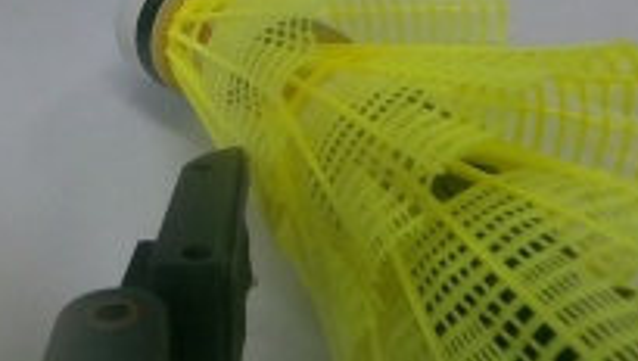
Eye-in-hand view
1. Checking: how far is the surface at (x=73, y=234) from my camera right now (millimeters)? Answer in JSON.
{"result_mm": 136}
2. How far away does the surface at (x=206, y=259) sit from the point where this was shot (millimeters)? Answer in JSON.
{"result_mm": 74}
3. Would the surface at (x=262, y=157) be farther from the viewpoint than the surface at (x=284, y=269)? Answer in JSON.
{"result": false}
